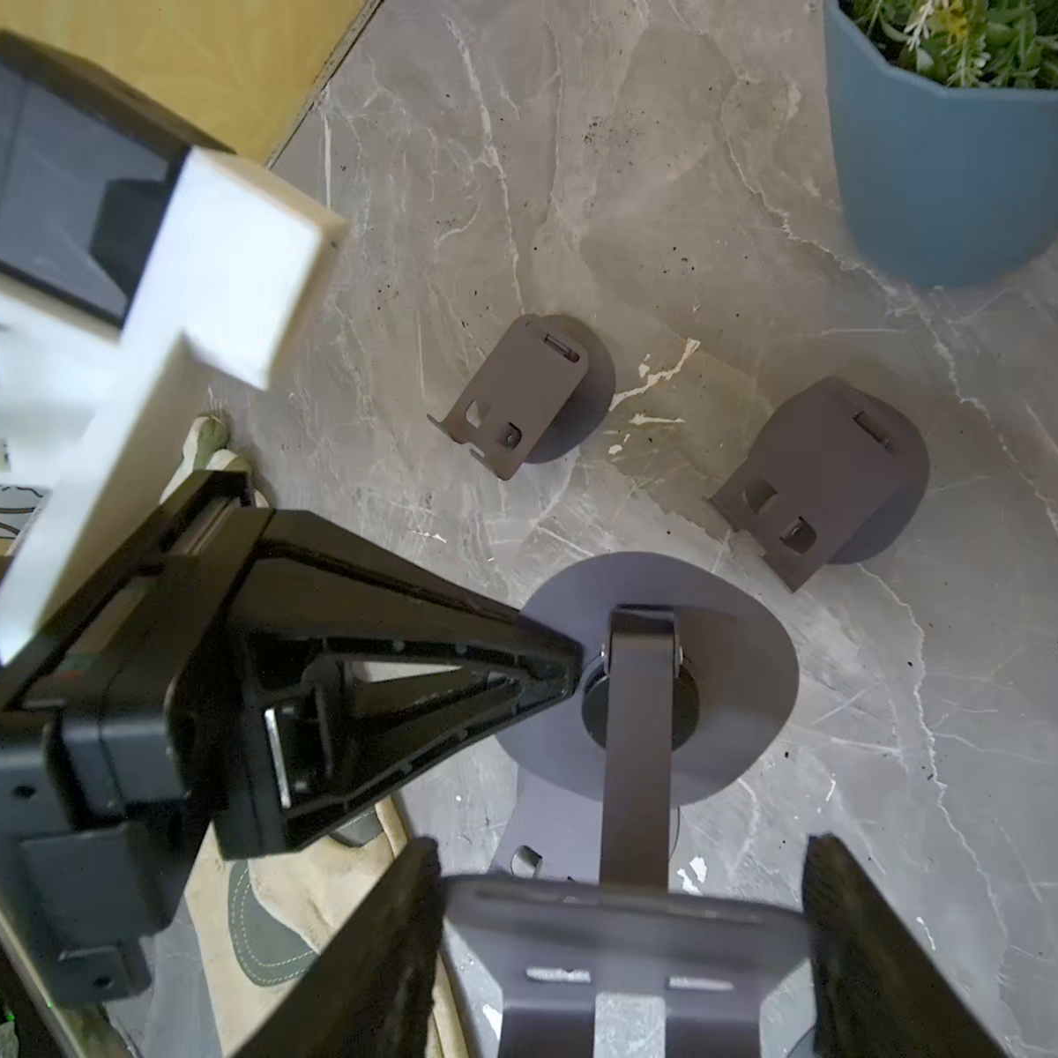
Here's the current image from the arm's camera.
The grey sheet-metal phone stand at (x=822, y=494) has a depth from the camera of 0.278 m.
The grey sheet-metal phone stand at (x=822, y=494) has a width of 0.089 m.
